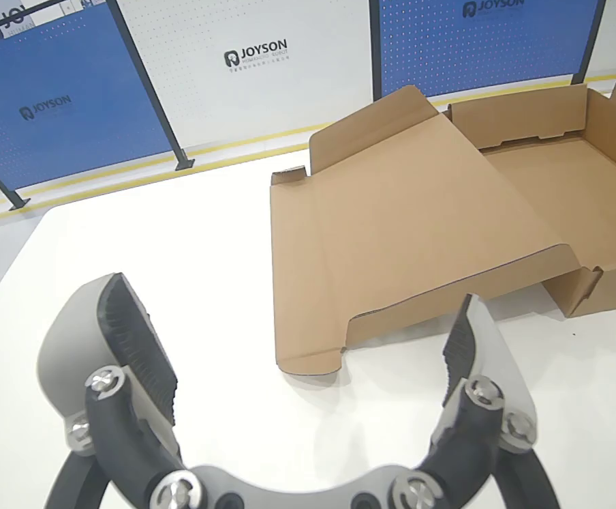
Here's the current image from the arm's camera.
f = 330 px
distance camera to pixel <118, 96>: 2169 millimeters
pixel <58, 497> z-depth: 66 millimeters
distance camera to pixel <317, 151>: 497 millimeters
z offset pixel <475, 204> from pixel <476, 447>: 267 millimeters
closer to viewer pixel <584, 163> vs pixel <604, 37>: pixel <584, 163>
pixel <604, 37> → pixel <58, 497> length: 3246 millimeters
